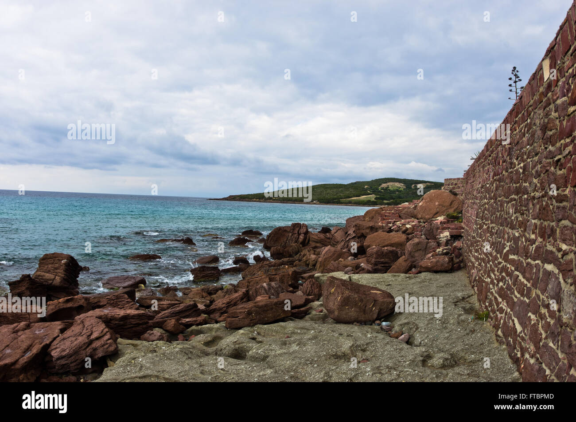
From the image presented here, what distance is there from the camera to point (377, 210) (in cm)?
2195

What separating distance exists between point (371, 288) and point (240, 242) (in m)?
24.5

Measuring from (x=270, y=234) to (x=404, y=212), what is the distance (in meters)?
12.6

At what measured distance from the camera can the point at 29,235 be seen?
32.1m

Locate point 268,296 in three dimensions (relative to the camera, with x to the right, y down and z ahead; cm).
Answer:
(-59, 261, 1004)

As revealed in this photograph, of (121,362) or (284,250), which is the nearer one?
(121,362)

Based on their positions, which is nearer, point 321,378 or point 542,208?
point 542,208

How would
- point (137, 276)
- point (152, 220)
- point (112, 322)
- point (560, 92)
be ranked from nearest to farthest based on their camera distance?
1. point (560, 92)
2. point (112, 322)
3. point (137, 276)
4. point (152, 220)

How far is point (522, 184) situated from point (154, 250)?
26359 millimetres

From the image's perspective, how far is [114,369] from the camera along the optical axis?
5.23 m

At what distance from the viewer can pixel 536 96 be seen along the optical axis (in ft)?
14.3

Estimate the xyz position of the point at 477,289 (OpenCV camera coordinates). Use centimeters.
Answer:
(438, 182, 758)

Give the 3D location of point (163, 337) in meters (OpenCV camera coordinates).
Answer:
(-2.76, 2.80, 7.29)

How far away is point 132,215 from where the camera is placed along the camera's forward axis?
6319 centimetres

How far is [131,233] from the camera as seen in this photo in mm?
37375

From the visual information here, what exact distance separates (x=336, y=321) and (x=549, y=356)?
15.9 feet

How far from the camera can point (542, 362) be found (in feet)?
12.3

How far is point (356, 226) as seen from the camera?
18.6 m

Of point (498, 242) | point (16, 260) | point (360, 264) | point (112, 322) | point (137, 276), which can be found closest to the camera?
point (498, 242)

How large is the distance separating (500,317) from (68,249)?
2902 cm

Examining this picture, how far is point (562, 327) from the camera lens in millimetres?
3281

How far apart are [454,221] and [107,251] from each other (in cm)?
2385

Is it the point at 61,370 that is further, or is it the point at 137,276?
the point at 137,276
